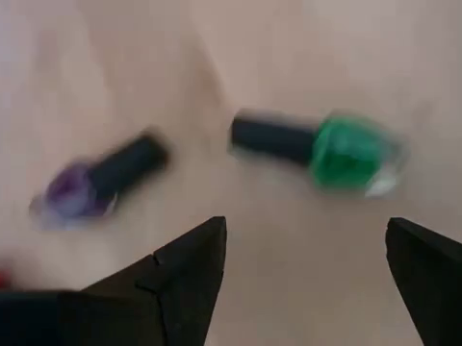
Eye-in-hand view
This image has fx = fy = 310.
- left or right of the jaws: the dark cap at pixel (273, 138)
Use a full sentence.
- From the hand's current position, the dark cap at pixel (273, 138) is to the left.
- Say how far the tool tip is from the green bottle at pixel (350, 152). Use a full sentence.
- The green bottle at pixel (350, 152) lies roughly 3.1 cm from the fingertips.
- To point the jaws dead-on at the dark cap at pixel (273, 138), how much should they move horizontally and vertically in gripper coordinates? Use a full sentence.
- It's 1.1 cm to the left and 2.9 cm up in the gripper's frame.
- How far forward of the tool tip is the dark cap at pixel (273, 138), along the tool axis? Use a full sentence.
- Along where the gripper points, the separation between its tips and the dark cap at pixel (273, 138) is 0.8 cm.
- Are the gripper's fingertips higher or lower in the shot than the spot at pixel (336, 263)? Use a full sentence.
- In the shot, the gripper's fingertips appear higher than the spot at pixel (336, 263).
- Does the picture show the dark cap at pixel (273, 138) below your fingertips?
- No.
